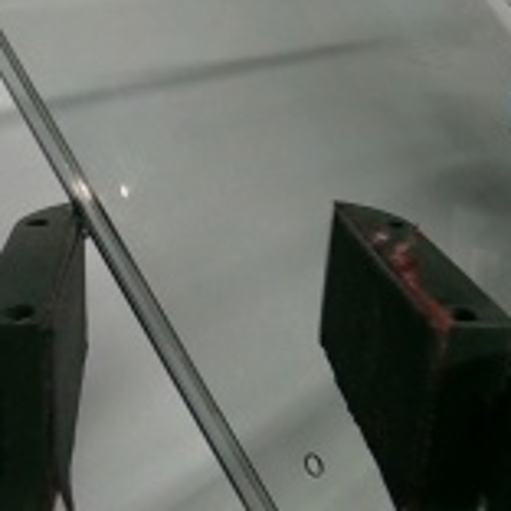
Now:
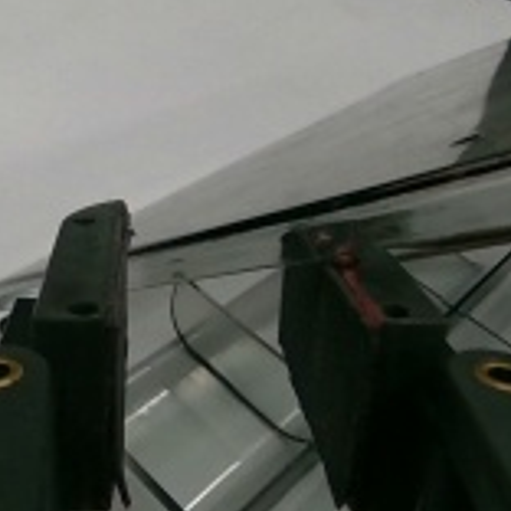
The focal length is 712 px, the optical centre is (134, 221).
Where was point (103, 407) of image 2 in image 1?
on the gripper
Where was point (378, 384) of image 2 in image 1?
on the gripper
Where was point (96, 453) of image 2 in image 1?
on the gripper
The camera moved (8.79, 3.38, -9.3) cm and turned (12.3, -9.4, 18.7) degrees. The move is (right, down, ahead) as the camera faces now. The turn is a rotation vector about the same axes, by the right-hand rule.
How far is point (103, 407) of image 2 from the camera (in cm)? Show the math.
Match in image 1: it moves with the camera, so can't triangulate
Estimated depth ≈ 7.3 cm
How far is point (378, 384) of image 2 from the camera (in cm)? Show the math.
Match in image 1: it moves with the camera, so can't triangulate
Estimated depth ≈ 7.3 cm
